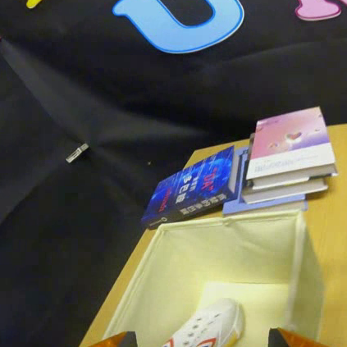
Who is nearer to the camera, the surface at (58, 136) or the surface at (200, 58)? Answer in JSON. Answer: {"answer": "surface at (200, 58)"}
Who is nearer to the camera, the surface at (167, 175) or the surface at (34, 143)? Answer in JSON. Answer: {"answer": "surface at (34, 143)"}
Who is nearer to the camera, the surface at (128, 222) or the surface at (90, 88)? Answer in JSON. Answer: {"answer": "surface at (90, 88)"}
depth from camera for the surface at (106, 52)
In millimeters, please. Answer in JSON. Answer: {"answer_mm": 769}
